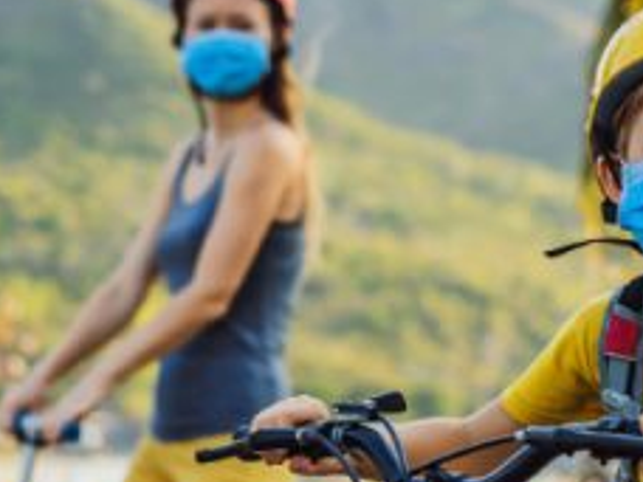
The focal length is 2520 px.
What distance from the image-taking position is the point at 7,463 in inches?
559

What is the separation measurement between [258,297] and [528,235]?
42100 mm

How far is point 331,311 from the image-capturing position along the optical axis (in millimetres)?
40351

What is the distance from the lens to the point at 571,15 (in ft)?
238

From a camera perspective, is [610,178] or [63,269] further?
[63,269]

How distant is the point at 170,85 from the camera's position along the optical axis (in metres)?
53.5

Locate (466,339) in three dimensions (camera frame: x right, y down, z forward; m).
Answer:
(2.23, 1.51, 38.60)

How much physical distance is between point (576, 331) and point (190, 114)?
47.9 m

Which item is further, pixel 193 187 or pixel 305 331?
pixel 305 331

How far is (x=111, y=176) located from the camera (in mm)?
47556

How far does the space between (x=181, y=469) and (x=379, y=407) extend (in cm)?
217

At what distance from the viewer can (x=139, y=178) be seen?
154 ft

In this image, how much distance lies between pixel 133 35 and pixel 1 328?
1633 inches

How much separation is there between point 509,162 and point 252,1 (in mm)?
50779

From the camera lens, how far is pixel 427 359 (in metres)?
38.1

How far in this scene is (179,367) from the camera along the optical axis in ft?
17.9

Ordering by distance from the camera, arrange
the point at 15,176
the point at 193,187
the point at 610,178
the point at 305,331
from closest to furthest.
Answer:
the point at 610,178, the point at 193,187, the point at 305,331, the point at 15,176

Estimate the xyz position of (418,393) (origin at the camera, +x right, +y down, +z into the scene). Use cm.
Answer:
(125, 196, 3230)

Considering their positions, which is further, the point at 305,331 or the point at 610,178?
the point at 305,331

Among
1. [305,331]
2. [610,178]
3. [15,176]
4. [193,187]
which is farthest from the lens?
[15,176]

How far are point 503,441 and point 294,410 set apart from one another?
333 millimetres

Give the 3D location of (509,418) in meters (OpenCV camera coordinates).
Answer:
(0.27, 0.26, 3.65)

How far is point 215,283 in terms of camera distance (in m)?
5.38
